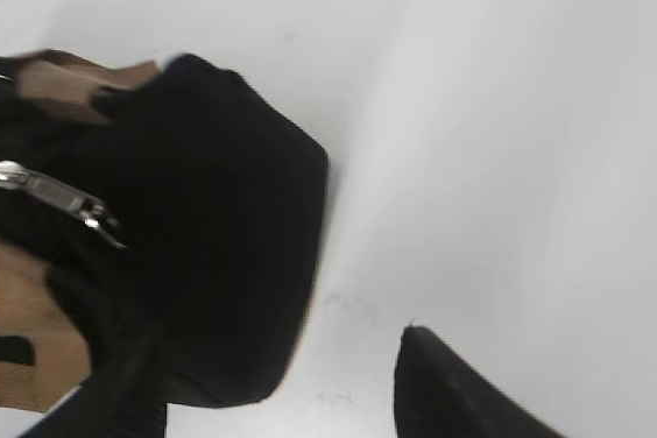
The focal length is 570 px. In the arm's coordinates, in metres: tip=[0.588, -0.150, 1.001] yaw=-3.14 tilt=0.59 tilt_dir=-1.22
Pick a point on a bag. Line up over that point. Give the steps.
Bag: pixel (226, 246)
Spot straight below the gripper: (360, 346)
Offset right in the image ≈ -0.048 m
Offset up in the image ≈ 0.046 m
Image right, in the arm's axes = (cos(yaw), sin(yaw)) = (cos(-3.14), sin(-3.14)) = (-1.000, -0.002)
Image up, in the arm's axes = (-sin(yaw), cos(yaw)) = (0.002, -1.000)
Move = offset right × image right + offset up × image up = -0.048 × (-1.000, -0.002) + 0.046 × (0.002, -1.000) = (0.048, -0.046) m
New position = tip + move = (0.588, -0.150) + (0.048, -0.046) = (0.636, -0.196) m
Length of the move = √(0.048² + (-0.046)²) = 0.066 m
Lined up before the move (within 0.02 m)? 0.066 ≥ 0.02, so no
